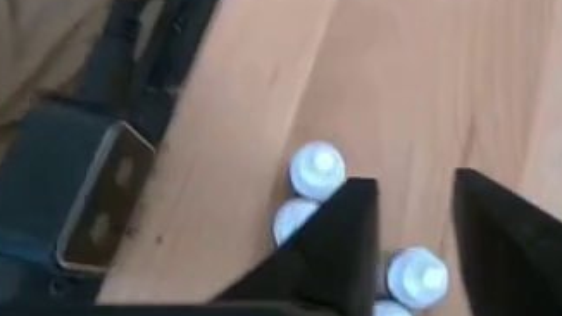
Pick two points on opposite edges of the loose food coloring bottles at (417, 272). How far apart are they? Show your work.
Real size ≈ 1.8 cm
Edges: (417, 247), (417, 309)
Size in pixels = 309 − 247 = 62 px
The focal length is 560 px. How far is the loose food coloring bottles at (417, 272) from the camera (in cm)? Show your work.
Distance from the camera = focal length × real size ÷ size in pixels = 560 × 1.8 ÷ 62 = 16.3 cm
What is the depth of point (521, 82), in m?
0.24
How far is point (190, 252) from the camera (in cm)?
19.5
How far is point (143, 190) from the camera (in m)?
0.20
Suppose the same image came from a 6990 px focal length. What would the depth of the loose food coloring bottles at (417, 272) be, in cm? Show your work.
Distance from the camera = focal length × real size ÷ size in pixels = 6990 × 1.8 ÷ 62 = 202.9 cm
